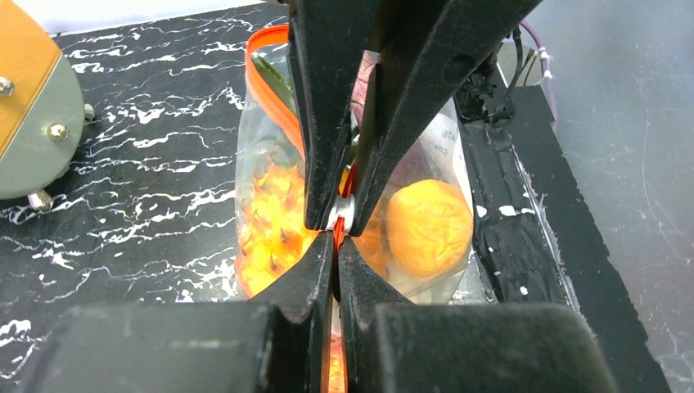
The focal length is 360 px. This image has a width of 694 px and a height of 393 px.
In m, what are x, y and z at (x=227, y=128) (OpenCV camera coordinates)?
(-0.161, -0.101, 0.500)

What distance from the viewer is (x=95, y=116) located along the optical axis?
541 millimetres

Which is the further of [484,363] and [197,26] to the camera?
[197,26]

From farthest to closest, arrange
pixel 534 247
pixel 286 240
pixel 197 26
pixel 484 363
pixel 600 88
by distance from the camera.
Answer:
pixel 197 26 > pixel 600 88 > pixel 534 247 > pixel 286 240 > pixel 484 363

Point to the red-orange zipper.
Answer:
(277, 111)

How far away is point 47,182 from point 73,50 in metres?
0.326

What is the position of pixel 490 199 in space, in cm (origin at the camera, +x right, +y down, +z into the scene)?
(17.3, -0.1, 40.7)

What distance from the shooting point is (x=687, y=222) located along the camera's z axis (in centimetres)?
36.8

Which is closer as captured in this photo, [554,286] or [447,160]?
[447,160]

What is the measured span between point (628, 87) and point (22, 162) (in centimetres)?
76.4

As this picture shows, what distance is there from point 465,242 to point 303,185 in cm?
9.6

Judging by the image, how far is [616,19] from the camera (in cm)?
52.0

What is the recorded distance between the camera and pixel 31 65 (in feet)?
1.397

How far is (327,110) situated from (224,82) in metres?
0.500

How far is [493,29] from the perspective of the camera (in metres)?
0.085

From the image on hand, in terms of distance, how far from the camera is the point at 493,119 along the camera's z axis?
0.450 m

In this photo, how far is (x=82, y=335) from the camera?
0.032 meters

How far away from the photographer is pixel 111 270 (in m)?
0.415
